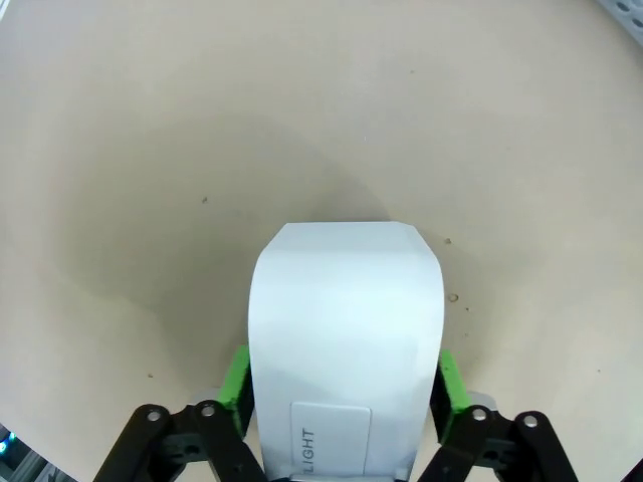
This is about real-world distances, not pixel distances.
- Length of the straight line joining point column 458, row 387 and point column 590, row 140?
- Roughly 12.5 centimeters.
- I'd like to know the distance between point column 360, row 27 and point column 277, row 254.
- Roughly 9.9 centimeters.
- In terms of distance to the camera, which is greater: point column 458, row 387 or point column 168, row 152?
- Point column 168, row 152.
